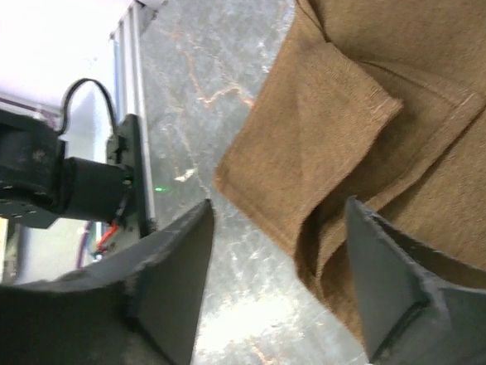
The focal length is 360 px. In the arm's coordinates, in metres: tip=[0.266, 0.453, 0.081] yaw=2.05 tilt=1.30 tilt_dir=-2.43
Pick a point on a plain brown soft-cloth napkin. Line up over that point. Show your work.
Plain brown soft-cloth napkin: pixel (444, 108)
Spot straight below the gripper: (361, 228)
Error right in the picture ≈ 0.055 m
Error up in the picture ≈ 0.055 m
Picture right, in the arm's axes = (cos(yaw), sin(yaw)) = (cos(2.05), sin(2.05)) = (-0.461, 0.887)
Picture up, in the arm's axes = (-sin(yaw), cos(yaw)) = (-0.887, -0.461)
Move = error right · picture right + error up · picture up = 0.055 · (-0.461, 0.887) + 0.055 · (-0.887, -0.461) = (-0.074, 0.023) m
Target = tip + move = (0.266, 0.453) + (-0.074, 0.023) = (0.192, 0.476) m
Length of the move = √((-0.074)² + 0.023²) = 0.077 m
Lined up before the move (within 0.02 m)? 0.077 ≥ 0.02, so no
